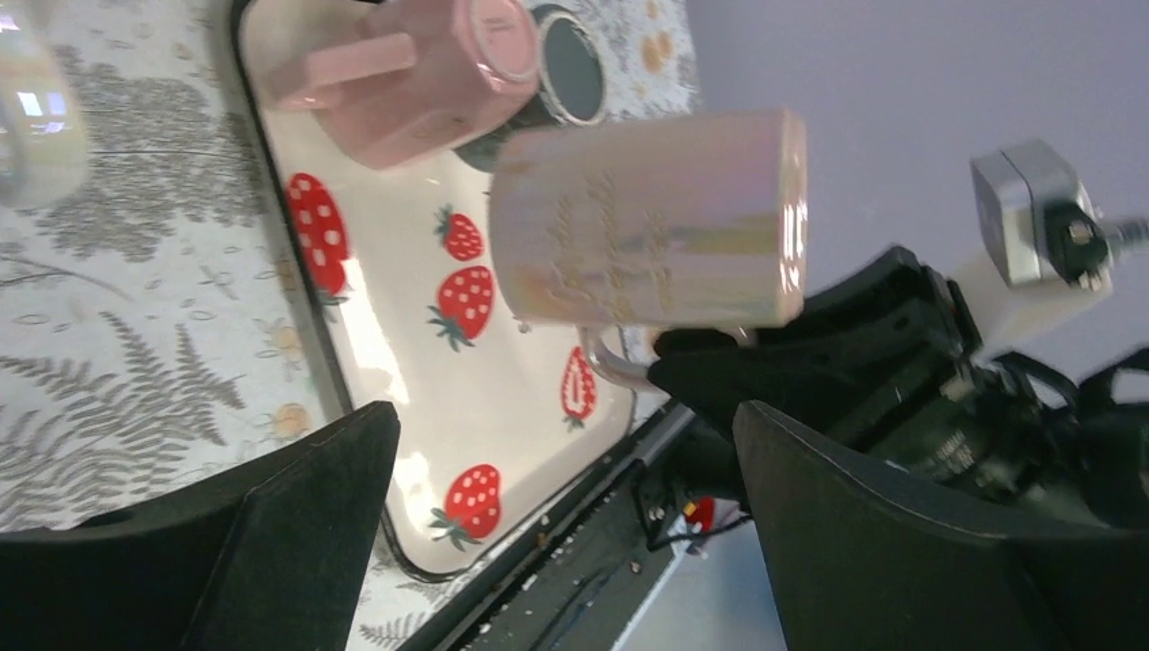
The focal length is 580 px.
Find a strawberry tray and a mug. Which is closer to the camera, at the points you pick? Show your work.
Strawberry tray: at (512, 417), depth ≈ 42.8 cm
Mug: at (648, 210), depth ≈ 20.9 cm
Compare the depths: 20.9 < 42.8
Closer to the camera: mug
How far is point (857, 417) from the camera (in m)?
0.237
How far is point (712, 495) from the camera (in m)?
0.602
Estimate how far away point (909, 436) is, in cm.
23.1
